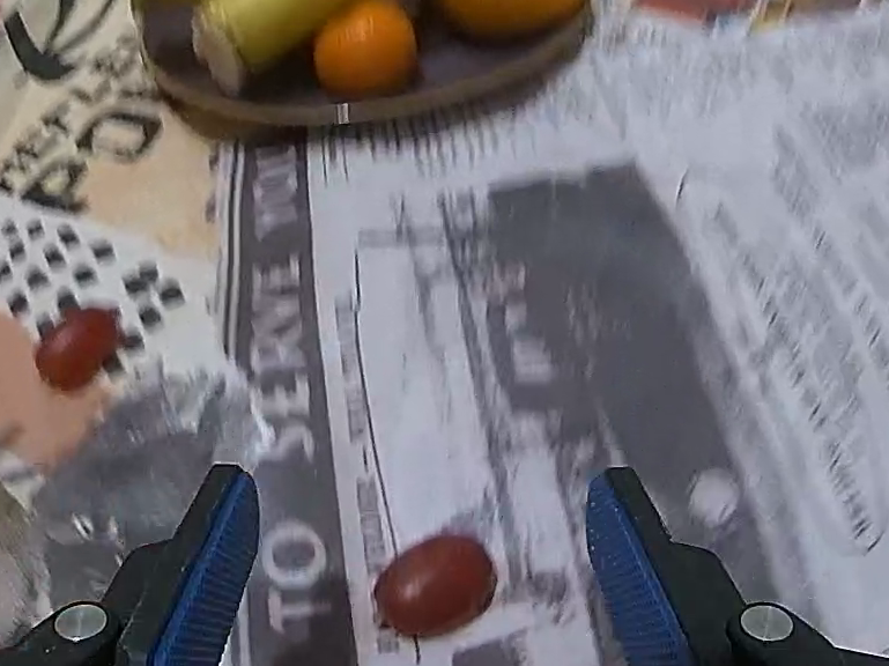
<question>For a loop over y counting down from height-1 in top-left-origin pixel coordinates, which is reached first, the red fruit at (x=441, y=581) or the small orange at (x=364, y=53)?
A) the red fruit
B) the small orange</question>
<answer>A</answer>
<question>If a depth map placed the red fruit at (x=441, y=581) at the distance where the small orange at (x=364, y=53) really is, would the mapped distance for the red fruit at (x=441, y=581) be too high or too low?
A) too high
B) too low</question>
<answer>A</answer>
